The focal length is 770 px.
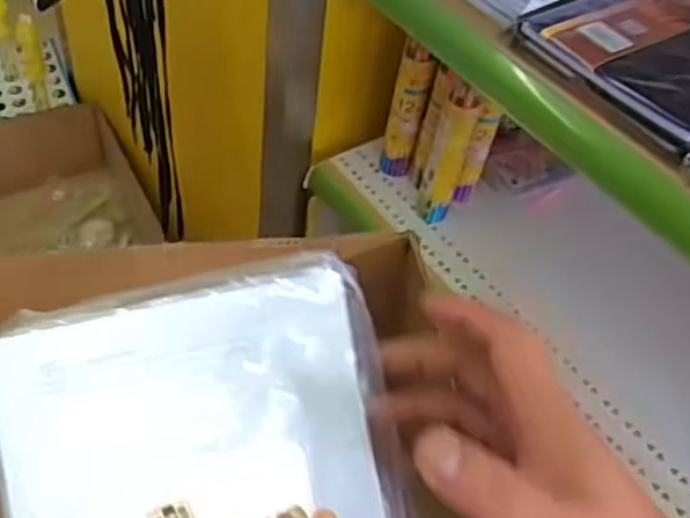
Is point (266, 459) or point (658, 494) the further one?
point (658, 494)

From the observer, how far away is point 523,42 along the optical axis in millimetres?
545

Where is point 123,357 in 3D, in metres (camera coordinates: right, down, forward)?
(-0.077, 0.034, 0.267)

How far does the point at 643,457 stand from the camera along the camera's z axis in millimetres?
692

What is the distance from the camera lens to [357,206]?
830 millimetres

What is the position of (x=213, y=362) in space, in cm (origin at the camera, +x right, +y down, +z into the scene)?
(-4.7, 3.6, 27.5)

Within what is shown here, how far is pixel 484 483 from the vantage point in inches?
9.99

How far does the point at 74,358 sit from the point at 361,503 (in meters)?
0.114

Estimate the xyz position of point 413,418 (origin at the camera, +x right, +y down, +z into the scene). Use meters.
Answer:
(0.031, 0.071, 0.353)

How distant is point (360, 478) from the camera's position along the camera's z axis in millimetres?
283

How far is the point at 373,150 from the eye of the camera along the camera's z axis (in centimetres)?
88.8

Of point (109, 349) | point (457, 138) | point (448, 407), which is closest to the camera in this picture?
point (109, 349)

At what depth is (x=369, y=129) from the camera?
2.949 feet

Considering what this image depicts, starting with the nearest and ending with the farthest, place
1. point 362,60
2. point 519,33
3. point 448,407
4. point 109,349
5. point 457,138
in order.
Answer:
1. point 109,349
2. point 448,407
3. point 519,33
4. point 457,138
5. point 362,60

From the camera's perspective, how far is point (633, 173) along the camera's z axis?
0.511 meters

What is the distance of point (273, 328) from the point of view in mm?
277

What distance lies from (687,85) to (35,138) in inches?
43.45

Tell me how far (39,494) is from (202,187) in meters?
0.825

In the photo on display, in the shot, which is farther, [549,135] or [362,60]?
[362,60]

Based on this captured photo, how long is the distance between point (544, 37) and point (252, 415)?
36.4 centimetres

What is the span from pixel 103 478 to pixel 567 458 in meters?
0.161

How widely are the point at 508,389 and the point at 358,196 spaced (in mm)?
547

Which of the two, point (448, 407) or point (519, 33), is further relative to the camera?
point (519, 33)
